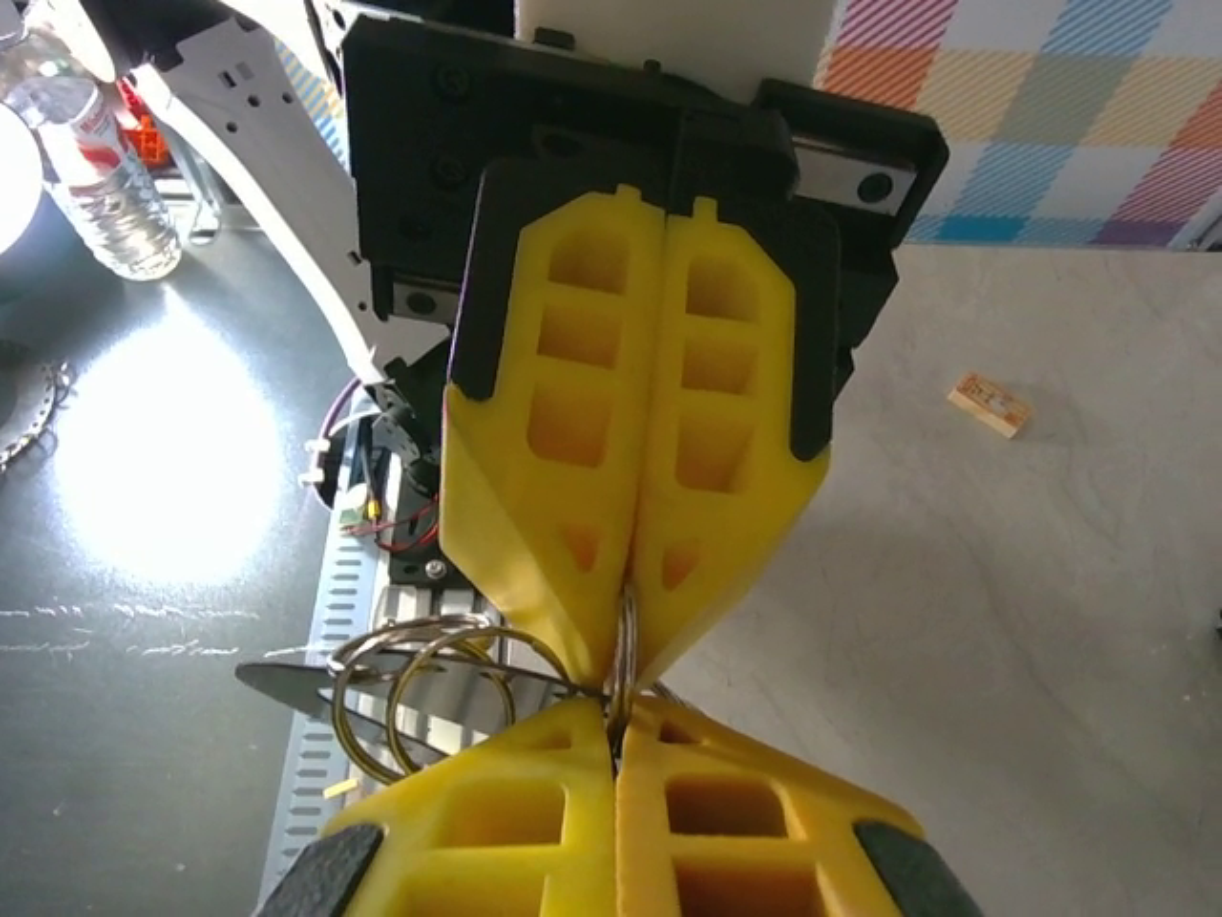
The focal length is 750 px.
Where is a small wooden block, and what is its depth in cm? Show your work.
Location: (978, 396)
Opposite edges: (958, 383), (1023, 424)
Size in the image = √((1023 − 958)² + (424 − 383)²) = 77 px
Real size ≈ 6.0 cm
Distance = focal length × real size / size in the image = 750 × 6.0 / 77 = 58.4 cm
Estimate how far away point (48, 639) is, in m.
0.50
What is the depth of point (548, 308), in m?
0.10
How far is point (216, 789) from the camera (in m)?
0.46
